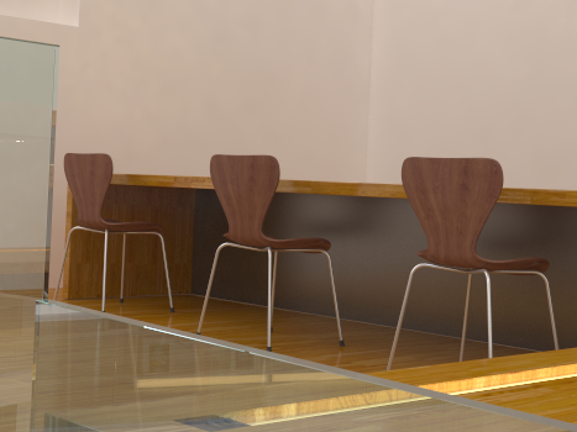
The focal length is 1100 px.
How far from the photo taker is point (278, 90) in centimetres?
678

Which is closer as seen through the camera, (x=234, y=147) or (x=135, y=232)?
(x=135, y=232)

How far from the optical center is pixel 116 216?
17.8 ft

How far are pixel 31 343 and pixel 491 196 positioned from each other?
1820 millimetres

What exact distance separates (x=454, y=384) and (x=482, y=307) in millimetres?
2333

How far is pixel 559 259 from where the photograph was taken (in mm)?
4071

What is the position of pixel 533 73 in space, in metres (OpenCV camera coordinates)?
(1.43, -0.83, 6.33)

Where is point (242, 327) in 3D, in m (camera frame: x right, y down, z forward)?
(-0.19, 0.46, 4.50)

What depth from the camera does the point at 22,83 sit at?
1.59m

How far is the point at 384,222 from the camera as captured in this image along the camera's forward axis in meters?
4.74

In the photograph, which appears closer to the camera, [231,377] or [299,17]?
[231,377]

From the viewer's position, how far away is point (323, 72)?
7.03 meters

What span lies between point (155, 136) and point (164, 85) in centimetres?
29

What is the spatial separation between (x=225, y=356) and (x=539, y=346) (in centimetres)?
309

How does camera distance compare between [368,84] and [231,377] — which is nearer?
[231,377]

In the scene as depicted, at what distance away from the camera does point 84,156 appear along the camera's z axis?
482 centimetres

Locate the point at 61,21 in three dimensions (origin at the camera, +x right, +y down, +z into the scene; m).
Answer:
(-1.23, -1.05, 5.96)

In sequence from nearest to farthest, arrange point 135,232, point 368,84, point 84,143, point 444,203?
point 444,203 → point 135,232 → point 84,143 → point 368,84

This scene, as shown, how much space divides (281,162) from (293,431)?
5.72 metres

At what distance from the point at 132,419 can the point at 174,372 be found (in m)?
0.12

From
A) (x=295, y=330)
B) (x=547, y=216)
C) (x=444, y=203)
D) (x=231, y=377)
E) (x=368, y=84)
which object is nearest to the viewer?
(x=231, y=377)

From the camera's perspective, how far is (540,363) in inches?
90.6

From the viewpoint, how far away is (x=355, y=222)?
487cm
